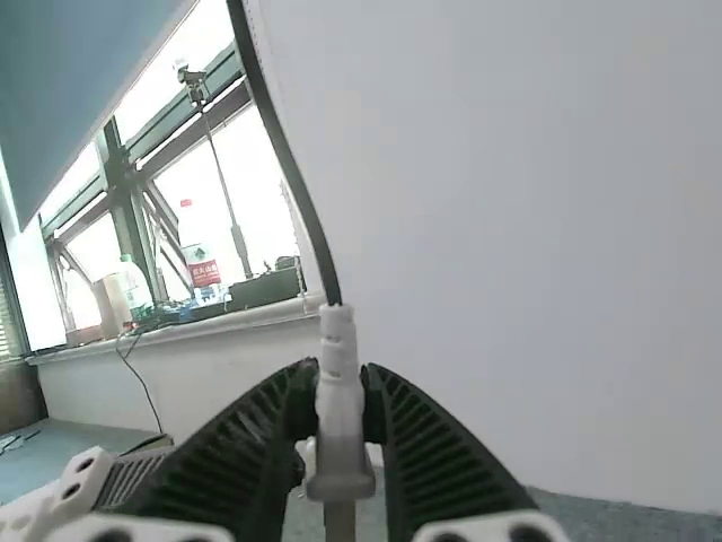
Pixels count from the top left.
Q1. Could you check if the spot at pixel (x=111, y=70) is closer to the camera than 70 cm?
A1. Nope

Q2. Give me the range from the camera to the spot at pixel (x=644, y=138). Answer in a sentence.
A2. Along the camera's viewing axis, the spot at pixel (x=644, y=138) is 46.1 cm out.

Q3. How far from the camera would you say the spot at pixel (x=86, y=149) is? Answer in a sentence.
A3. As far as I can tell, the spot at pixel (x=86, y=149) is 148.3 cm from the camera.

Q4. What's the range from the camera to the spot at pixel (x=568, y=113)? Answer in a sentence.
A4. Looking through the camera, the spot at pixel (x=568, y=113) is about 50.3 cm away.

Q5. By what amount is the spot at pixel (x=131, y=60) deeper than the spot at pixel (x=412, y=280)? Answer in a sentence.
A5. Subtracting the depth of the spot at pixel (x=412, y=280) from that of the spot at pixel (x=131, y=60) gives 48.7 cm.

Q6. Tell me the distance from the viewpoint to the spot at pixel (x=143, y=359). Answer in a sentence.
A6. The camera is separated from the spot at pixel (x=143, y=359) by 125.0 cm.

Q7. The spot at pixel (x=568, y=113) to the spot at pixel (x=644, y=138), how far? Answer in a sentence.
A7. Taking depth into account, the spot at pixel (x=568, y=113) and the spot at pixel (x=644, y=138) are 7.7 cm apart.

